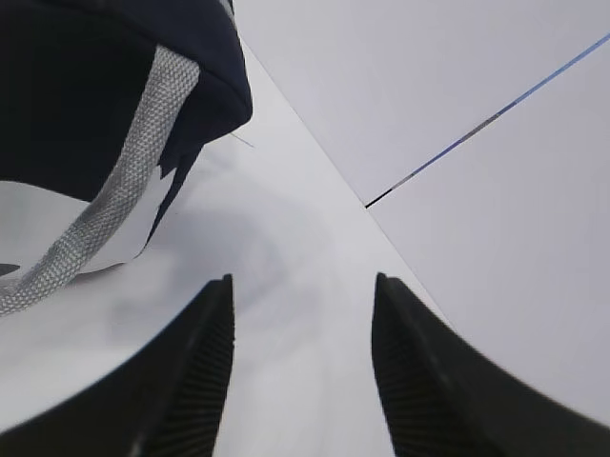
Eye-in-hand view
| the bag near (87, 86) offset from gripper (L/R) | left by 0.083 meters |
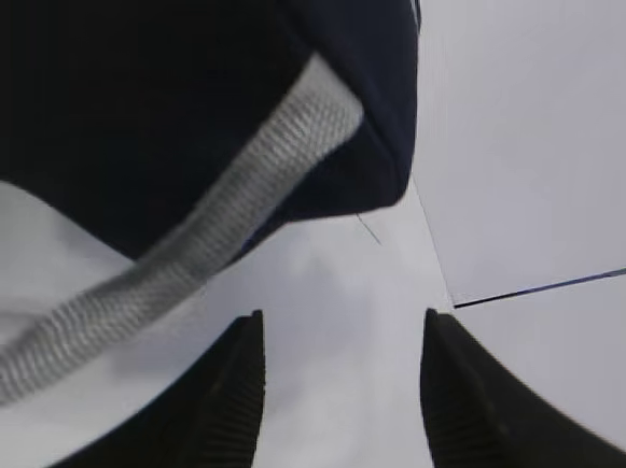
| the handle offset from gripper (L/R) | left by 0.039 meters |
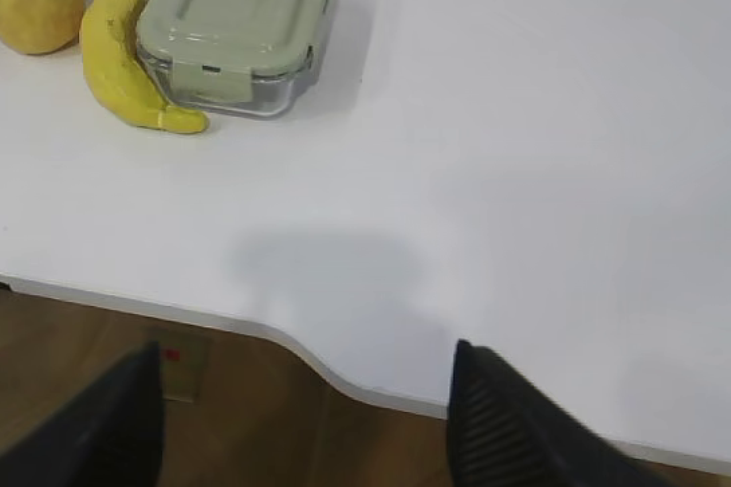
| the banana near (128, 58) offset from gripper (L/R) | left by 0.100 meters |
